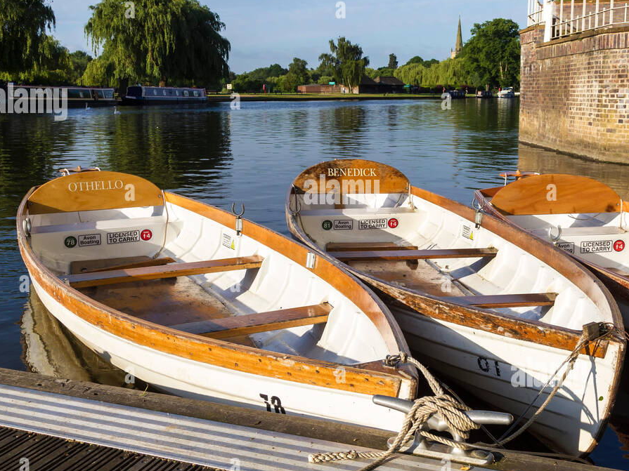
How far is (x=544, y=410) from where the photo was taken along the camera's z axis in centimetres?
482

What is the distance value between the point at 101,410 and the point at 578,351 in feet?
10.5

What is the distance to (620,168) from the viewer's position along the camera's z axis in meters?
19.3

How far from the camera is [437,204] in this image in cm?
927

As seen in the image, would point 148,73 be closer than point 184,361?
No

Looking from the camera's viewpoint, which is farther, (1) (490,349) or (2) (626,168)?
(2) (626,168)

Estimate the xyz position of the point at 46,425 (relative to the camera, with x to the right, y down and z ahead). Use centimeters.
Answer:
(-167, 119, 421)

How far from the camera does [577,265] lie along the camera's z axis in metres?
5.88

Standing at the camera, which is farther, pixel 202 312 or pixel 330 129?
pixel 330 129

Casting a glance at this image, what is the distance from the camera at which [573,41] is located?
71.0ft

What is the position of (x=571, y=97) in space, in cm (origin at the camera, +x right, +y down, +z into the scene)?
(880, -473, 2215)

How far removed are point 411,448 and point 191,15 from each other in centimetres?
5500

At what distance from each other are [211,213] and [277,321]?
10.5ft

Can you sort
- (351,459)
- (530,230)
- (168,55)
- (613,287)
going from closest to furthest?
(351,459) < (613,287) < (530,230) < (168,55)

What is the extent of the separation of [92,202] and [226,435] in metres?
5.74

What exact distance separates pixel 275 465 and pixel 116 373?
10.3 ft

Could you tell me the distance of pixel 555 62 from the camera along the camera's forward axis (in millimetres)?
23461

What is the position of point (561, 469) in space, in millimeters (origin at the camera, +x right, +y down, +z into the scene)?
(1424, 1350, 3759)

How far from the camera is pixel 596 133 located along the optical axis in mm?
20648

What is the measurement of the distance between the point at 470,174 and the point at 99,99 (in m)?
45.6

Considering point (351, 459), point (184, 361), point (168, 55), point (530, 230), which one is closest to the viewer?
point (351, 459)

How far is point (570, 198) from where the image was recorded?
28.5 ft

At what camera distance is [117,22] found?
169ft
